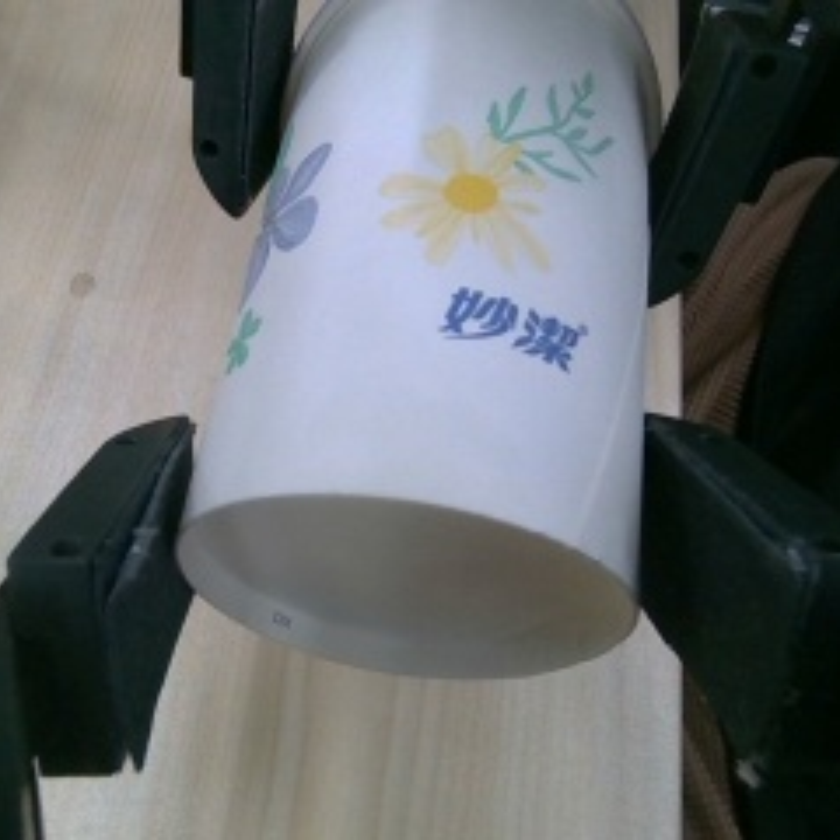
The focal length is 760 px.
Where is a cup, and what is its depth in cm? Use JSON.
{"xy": [439, 316], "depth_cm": 6.8}
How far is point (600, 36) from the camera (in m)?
0.091
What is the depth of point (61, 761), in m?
0.069
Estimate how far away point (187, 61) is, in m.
0.114
